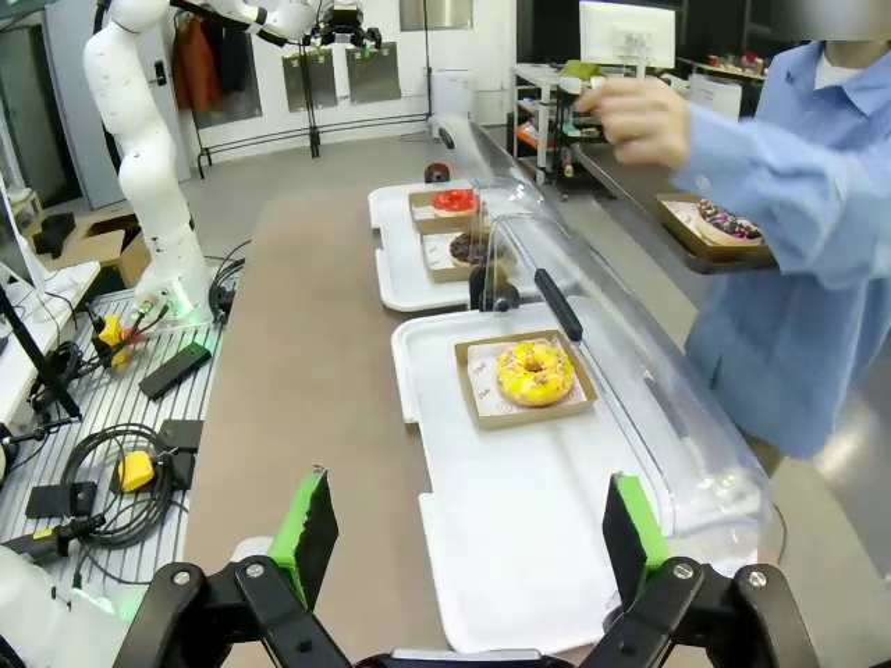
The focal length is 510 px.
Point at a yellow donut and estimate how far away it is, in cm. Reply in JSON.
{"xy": [536, 375], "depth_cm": 58.3}
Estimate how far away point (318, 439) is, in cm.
57.5
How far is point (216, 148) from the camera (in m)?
3.729
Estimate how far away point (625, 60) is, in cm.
259.5
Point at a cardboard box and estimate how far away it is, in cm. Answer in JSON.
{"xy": [561, 409], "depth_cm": 56.6}
